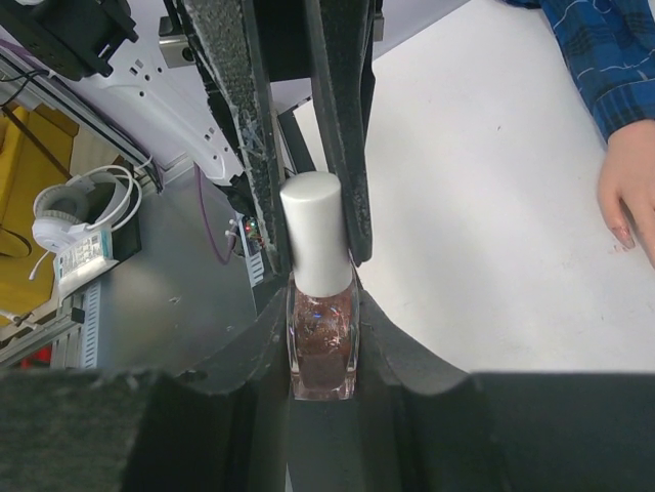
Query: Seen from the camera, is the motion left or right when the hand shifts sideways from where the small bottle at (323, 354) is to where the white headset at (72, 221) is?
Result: Left.
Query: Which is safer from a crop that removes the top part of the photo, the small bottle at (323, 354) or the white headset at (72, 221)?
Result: The small bottle.
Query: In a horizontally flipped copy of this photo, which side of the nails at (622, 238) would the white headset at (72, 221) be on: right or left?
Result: Right.
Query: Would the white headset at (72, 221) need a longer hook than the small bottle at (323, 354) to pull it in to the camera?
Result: Yes.
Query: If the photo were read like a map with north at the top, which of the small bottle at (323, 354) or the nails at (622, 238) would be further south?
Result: The small bottle.
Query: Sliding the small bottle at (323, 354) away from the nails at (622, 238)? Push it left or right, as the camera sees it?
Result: Left.
